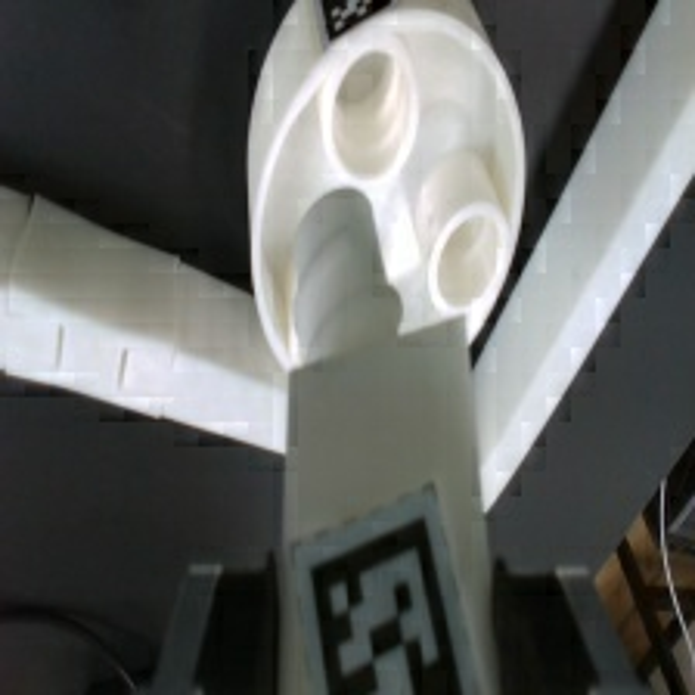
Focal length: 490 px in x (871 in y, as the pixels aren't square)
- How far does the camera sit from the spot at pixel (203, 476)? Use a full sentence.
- The camera is separated from the spot at pixel (203, 476) by 252 mm.
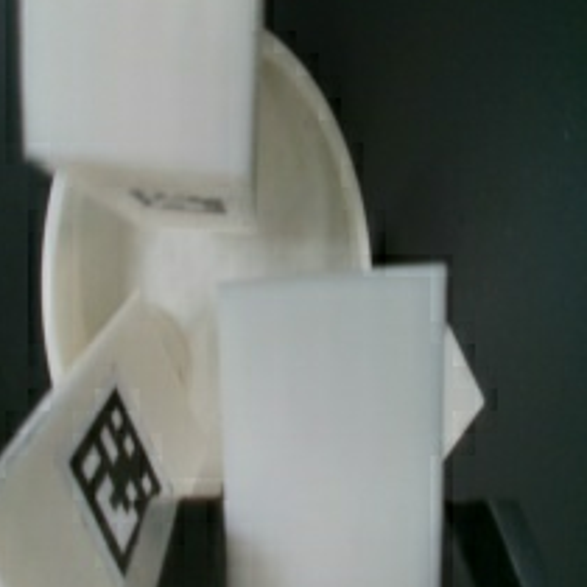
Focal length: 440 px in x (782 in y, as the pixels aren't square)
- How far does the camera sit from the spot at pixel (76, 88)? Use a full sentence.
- The camera is separated from the spot at pixel (76, 88) by 70 mm.
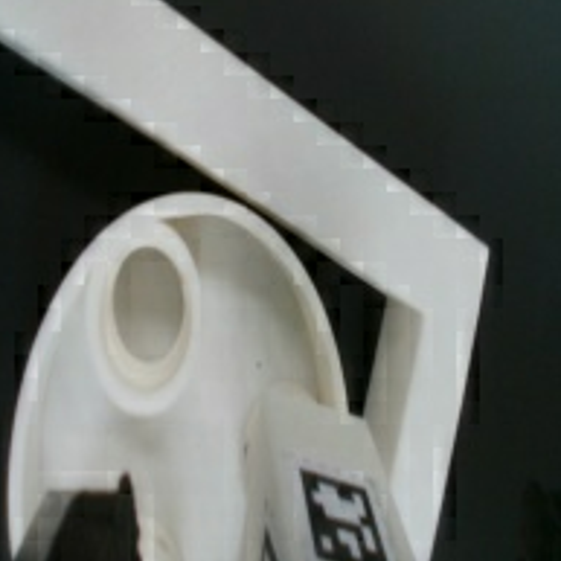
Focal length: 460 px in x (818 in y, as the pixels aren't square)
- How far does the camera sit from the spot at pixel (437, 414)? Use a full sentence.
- The camera is separated from the spot at pixel (437, 414) by 158 mm.
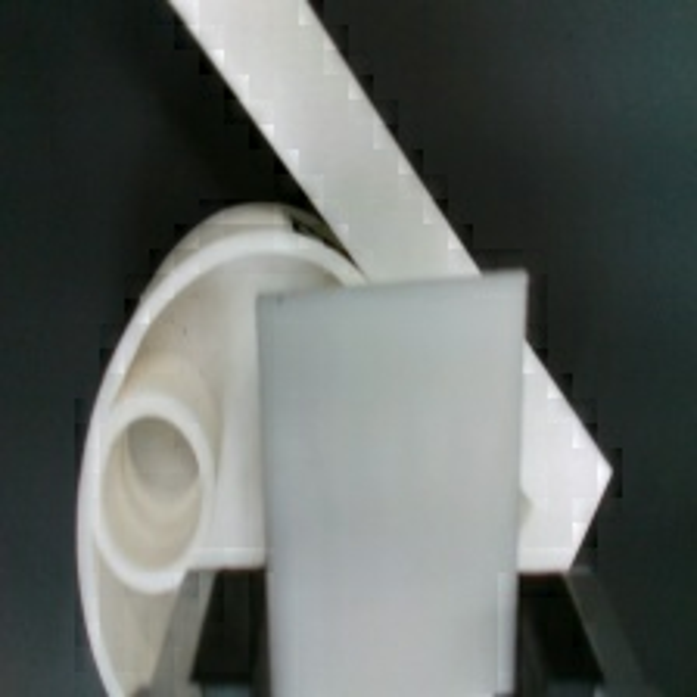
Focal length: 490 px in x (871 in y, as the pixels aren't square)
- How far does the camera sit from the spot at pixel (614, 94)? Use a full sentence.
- The camera is separated from the spot at pixel (614, 94) by 168 mm.
